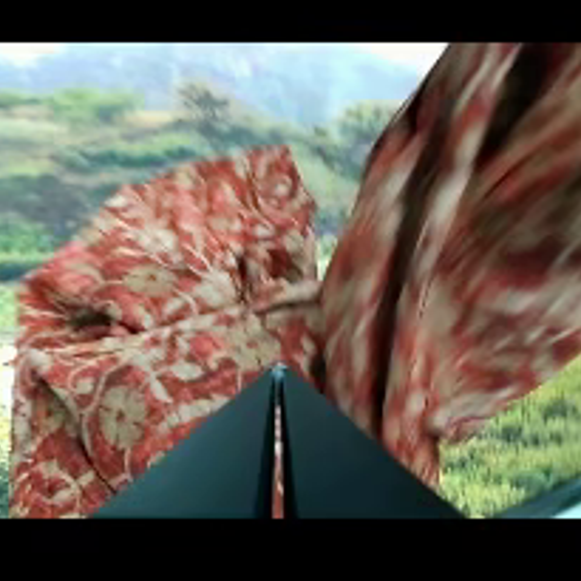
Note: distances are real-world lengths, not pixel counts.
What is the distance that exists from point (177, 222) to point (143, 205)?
0.131 feet

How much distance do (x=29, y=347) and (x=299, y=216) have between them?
1.003 feet

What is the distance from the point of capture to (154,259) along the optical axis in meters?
0.647

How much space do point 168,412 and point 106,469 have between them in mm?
73

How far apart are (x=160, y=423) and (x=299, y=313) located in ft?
0.583

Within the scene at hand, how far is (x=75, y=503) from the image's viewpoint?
55.5cm

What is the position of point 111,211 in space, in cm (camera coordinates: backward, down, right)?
(-67.5, -8.0, -17.9)

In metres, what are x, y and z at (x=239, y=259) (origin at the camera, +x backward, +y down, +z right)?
(-0.673, -0.031, -0.051)

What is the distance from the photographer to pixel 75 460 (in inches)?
22.38

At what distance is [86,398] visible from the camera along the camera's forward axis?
0.553 metres

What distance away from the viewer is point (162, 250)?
0.657 meters

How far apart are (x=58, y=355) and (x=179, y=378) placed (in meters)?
0.108

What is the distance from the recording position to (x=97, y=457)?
55.7cm

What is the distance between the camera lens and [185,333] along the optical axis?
59.5 centimetres

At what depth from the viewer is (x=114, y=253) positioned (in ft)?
2.120

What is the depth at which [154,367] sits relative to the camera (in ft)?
1.861

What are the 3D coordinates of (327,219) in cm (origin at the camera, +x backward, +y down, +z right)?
(-83.7, -8.7, 4.5)

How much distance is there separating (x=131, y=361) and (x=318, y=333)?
0.178 metres
